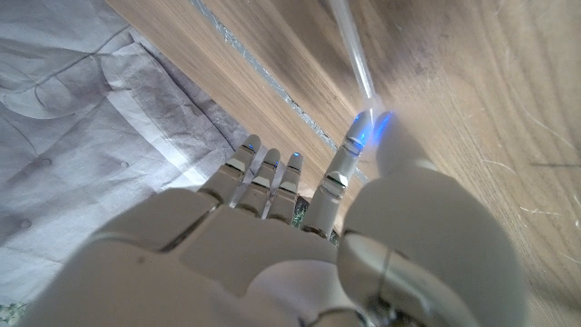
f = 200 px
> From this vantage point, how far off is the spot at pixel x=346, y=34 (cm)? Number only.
13.7
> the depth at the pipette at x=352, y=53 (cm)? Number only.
14.3
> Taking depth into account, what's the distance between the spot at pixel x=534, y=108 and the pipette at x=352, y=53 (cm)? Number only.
10.4
